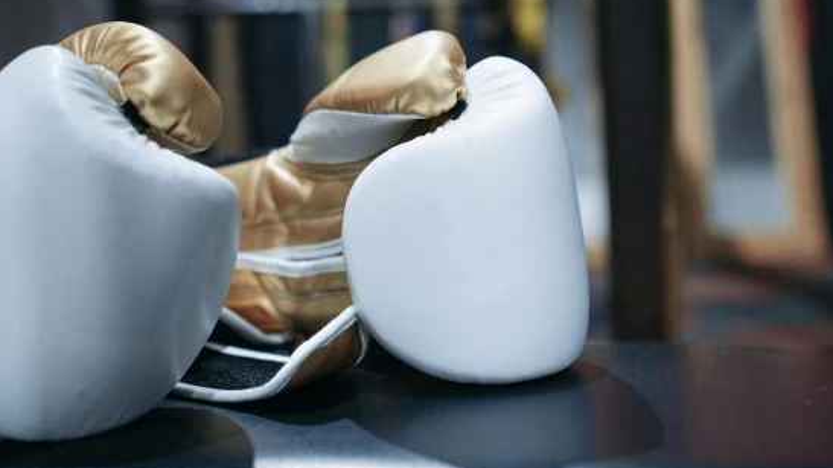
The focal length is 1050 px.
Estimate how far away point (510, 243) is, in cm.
47.3
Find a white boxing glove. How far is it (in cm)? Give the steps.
Location: (405, 230)
Opposite edges: (177, 386), (561, 133)
Span in pixels = √((561 - 177)² + (386 - 133)²) = 460 px
True span ≈ 21.0 cm
Distance = focal length · true span / span in pixels = 1050 · 21.0 / 460 = 47.9 cm
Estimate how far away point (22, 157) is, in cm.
41.9
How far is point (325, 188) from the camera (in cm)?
56.1
